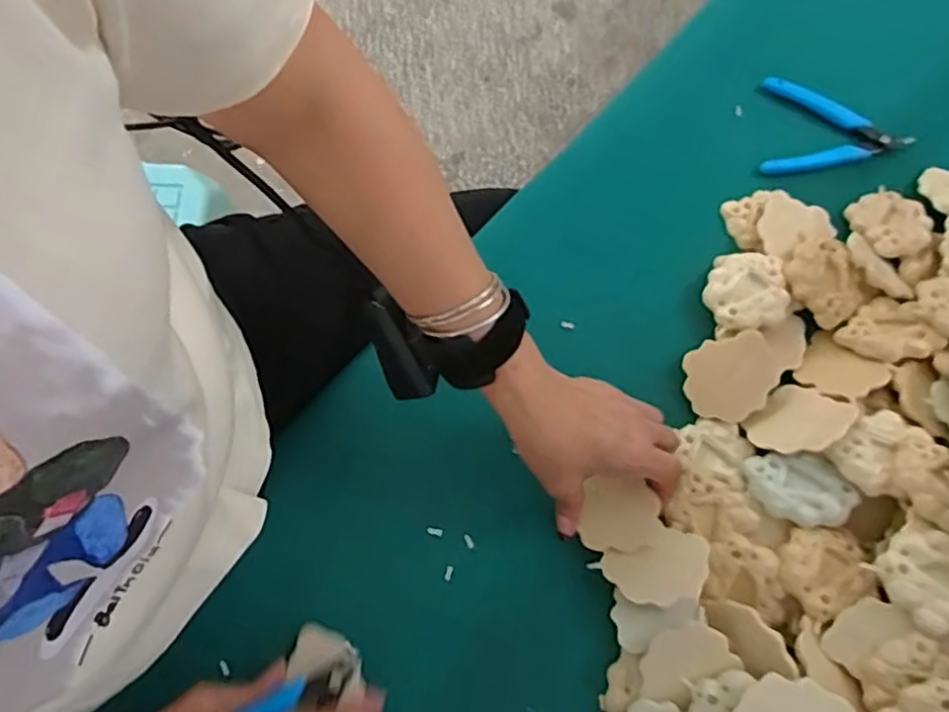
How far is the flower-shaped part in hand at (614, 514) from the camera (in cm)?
45.1
